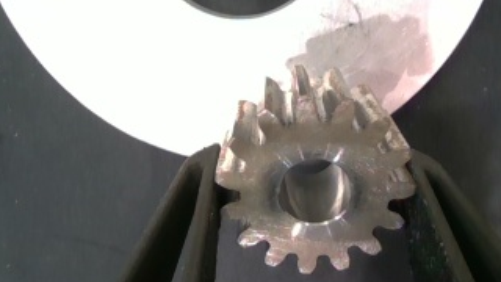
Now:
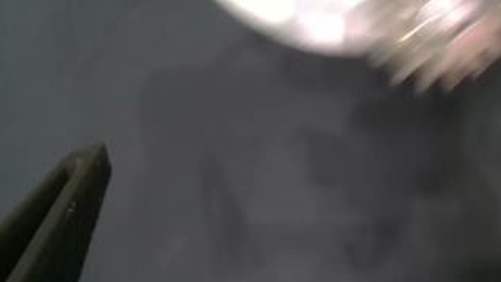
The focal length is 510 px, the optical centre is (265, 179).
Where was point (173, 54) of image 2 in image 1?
[67, 171]
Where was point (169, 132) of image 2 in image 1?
[78, 248]
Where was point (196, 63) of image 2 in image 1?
[93, 178]
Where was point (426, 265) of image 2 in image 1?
out of view
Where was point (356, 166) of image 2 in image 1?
[283, 269]
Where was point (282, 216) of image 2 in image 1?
out of view
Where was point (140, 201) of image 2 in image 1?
out of view
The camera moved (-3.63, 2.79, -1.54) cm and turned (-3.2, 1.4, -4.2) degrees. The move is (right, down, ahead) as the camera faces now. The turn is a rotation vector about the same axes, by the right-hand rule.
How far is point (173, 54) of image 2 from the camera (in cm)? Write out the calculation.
In image 1: (67, 171)
Lens distortion: small
Corrected for the turn = (67, 171) rotated by (3.2, -1.4, 4.2) degrees = (54, 127)
Parallax in x = 54 - 173 = -119 px
Pixels from centre = 54 - 265 = -211 px
Depth = (focal length · move right - pixels from centre · move ahead) / parallax = (510 · (-3.63) - (-211) · (-1.54)) / (-119) = (-1851.3 - 324.94) / (-119) = -2176.24 / (-119) = 18.3 cm
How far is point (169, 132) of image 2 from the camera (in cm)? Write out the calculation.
In image 1: (78, 248)
Lens distortion: small
Corrected for the turn = (78, 248) rotated by (3.2, -1.4, 4.2) degrees = (61, 205)
Parallax in x = 61 - 169 = -108 px
Pixels from centre = 61 - 265 = -204 px
Depth = (focal length · move right - pixels from centre · move ahead) / parallax = (510 · (-3.63) - (-204) · (-1.54)) / (-108) = (-1851.3 - 314.16) / (-108) = -2165.46 / (-108) = 20.1 cm
